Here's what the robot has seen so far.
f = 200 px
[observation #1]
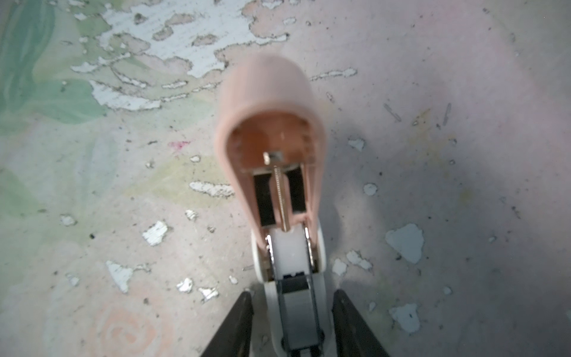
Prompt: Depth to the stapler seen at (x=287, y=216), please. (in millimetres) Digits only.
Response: 78

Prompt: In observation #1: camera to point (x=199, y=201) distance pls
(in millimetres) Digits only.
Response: 100

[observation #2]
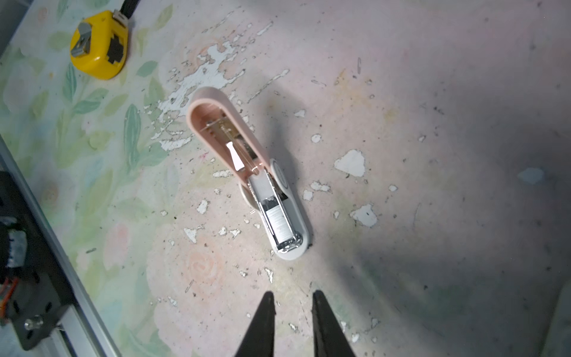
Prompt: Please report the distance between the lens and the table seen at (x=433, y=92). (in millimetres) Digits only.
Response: 134

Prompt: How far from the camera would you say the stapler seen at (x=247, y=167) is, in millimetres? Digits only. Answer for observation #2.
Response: 134

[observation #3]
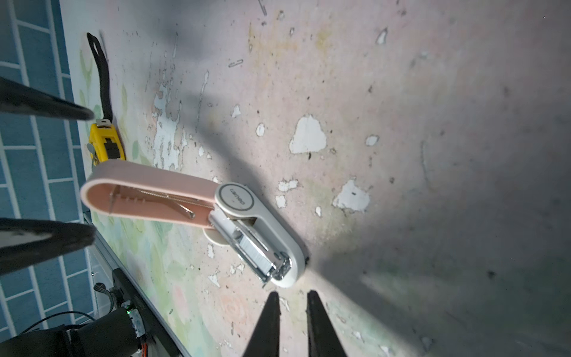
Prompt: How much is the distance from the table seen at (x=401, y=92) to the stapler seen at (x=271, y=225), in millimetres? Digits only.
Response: 84

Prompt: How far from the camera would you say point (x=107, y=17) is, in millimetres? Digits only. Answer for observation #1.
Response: 103

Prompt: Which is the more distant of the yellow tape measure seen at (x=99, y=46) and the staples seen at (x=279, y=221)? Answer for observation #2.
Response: yellow tape measure

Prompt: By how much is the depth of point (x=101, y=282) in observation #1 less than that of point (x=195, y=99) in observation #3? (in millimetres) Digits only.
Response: 54

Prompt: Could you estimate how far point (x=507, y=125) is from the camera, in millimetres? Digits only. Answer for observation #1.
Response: 112

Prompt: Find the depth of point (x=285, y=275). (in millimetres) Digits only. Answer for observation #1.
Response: 82

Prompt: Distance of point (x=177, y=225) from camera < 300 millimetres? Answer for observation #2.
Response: yep

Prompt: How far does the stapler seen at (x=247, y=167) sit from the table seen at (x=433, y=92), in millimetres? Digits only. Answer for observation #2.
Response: 132

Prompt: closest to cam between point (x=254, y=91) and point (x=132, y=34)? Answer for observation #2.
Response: point (x=254, y=91)

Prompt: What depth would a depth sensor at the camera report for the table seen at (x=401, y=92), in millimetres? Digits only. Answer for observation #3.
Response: 75

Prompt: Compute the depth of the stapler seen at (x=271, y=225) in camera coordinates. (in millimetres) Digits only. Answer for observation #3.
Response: 114

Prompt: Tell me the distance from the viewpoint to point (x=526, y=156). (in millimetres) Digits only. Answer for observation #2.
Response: 117

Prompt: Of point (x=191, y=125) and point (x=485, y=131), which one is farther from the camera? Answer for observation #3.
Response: point (x=191, y=125)

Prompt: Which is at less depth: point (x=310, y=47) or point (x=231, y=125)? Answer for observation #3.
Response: point (x=310, y=47)

